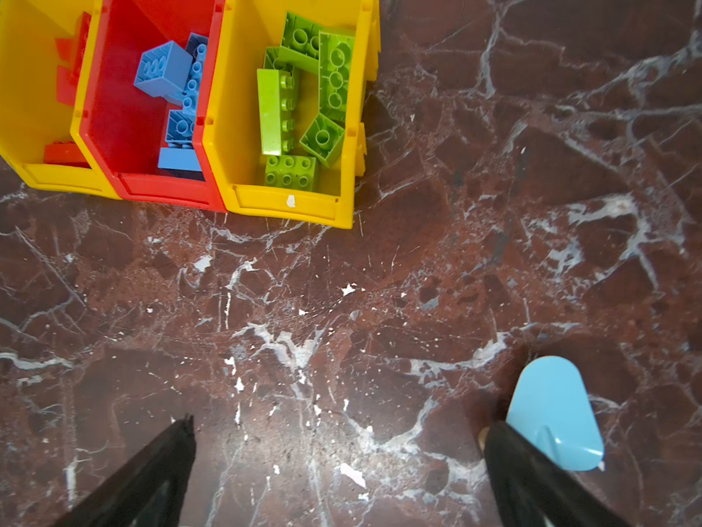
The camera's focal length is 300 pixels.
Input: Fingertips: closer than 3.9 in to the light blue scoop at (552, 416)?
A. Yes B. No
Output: B.
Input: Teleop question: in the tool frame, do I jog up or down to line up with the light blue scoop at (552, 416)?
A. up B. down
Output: B.
